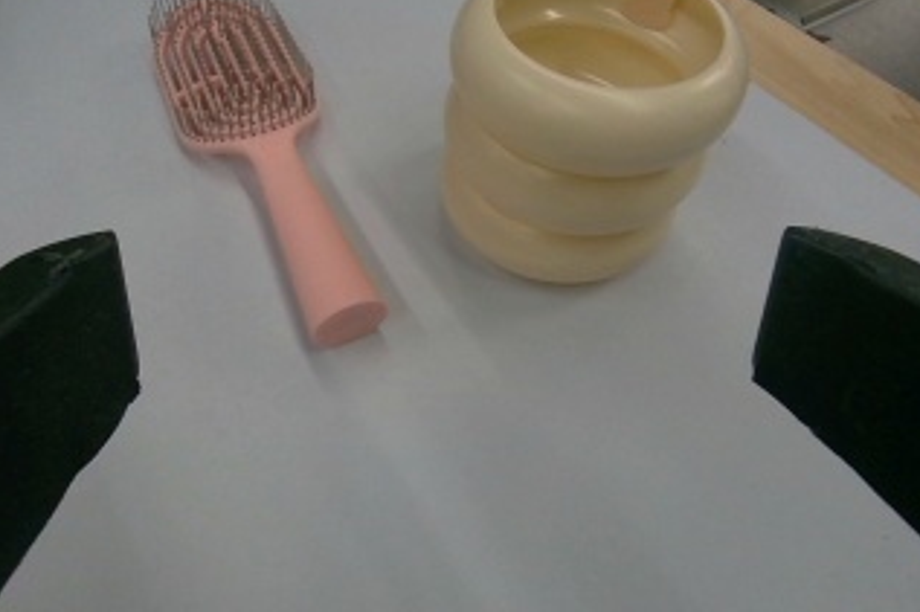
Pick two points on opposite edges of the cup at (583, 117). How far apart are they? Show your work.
Actual size ≈ 9.7 cm
Opposite edges: (447, 110), (725, 125)
Size in pixels = sqrt((725 - 447)^2 + (125 - 110)^2) = 278 px
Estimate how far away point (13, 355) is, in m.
0.062
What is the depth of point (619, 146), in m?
0.201
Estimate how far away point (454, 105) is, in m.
0.247
